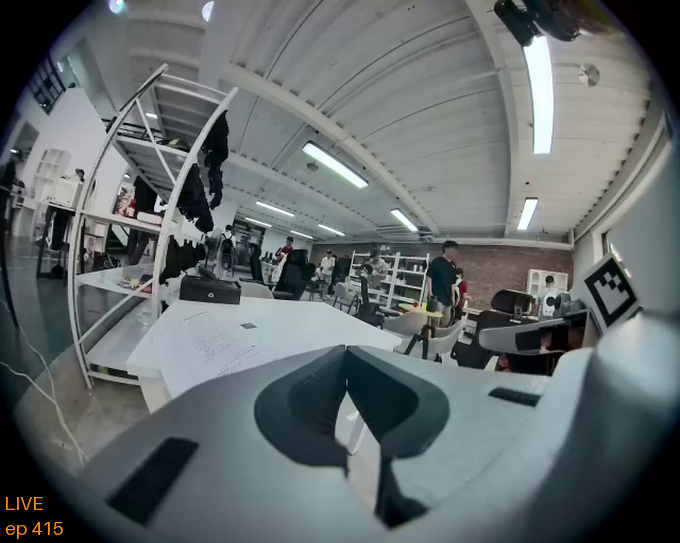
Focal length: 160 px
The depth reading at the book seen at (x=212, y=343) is 1 foot.
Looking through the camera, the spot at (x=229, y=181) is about 11 feet away.
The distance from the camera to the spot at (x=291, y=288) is 5 feet.
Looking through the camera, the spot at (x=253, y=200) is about 14 feet away.
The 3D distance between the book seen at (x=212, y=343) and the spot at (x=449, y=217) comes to 15 feet.
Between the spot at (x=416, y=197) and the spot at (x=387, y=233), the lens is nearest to the spot at (x=416, y=197).
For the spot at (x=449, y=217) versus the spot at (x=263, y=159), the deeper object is the spot at (x=449, y=217).
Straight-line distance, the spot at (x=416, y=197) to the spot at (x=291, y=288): 10 feet.
